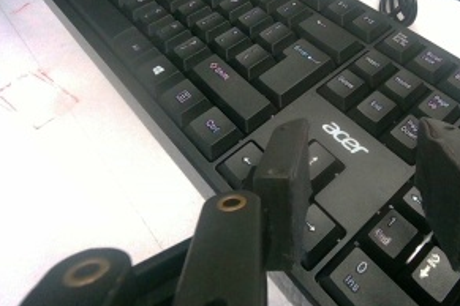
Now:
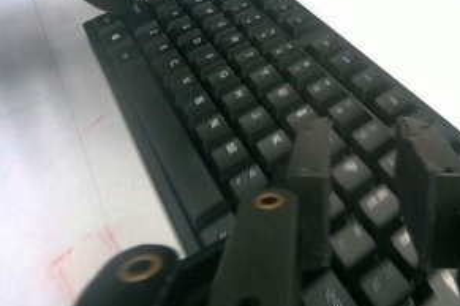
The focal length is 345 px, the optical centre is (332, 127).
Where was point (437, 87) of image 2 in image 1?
out of view
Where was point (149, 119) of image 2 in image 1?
out of view
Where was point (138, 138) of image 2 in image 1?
[61, 4]
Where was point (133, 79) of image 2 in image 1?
out of view
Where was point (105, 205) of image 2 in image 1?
[37, 57]
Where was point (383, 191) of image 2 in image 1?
[256, 9]
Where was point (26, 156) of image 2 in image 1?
out of view
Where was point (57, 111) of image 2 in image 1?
out of view
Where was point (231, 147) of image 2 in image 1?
out of view
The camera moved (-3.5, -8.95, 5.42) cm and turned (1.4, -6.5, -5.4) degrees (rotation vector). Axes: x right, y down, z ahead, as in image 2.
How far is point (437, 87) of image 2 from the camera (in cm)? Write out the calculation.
Same point in image 1: out of view, so can't triangulate
Depth ≈ 20.5 cm
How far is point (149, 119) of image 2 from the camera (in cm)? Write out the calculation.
Same point in image 1: out of view, so can't triangulate
Depth ≈ 17.6 cm
